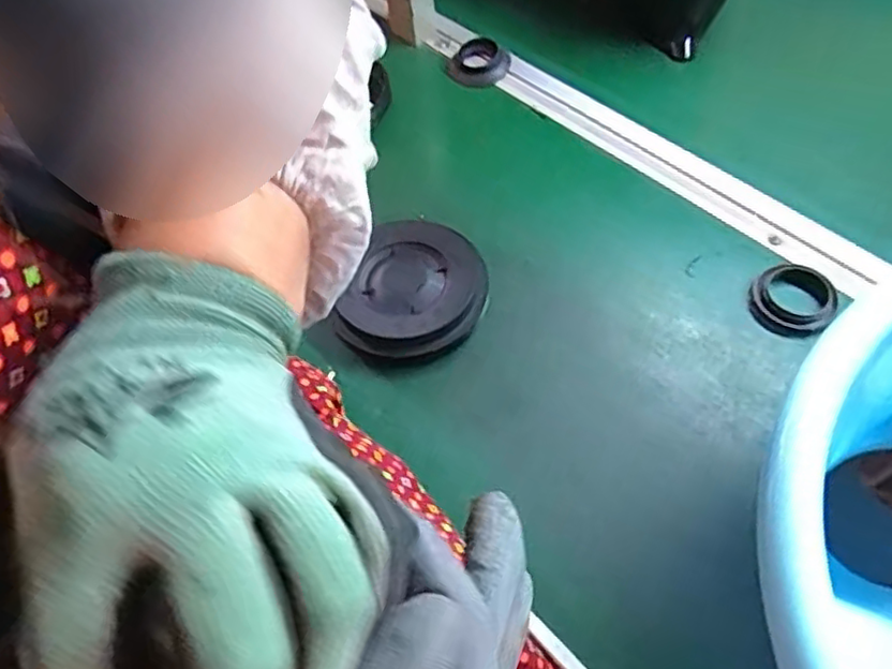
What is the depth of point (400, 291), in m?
0.483
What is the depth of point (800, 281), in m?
0.471
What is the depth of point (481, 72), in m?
0.612
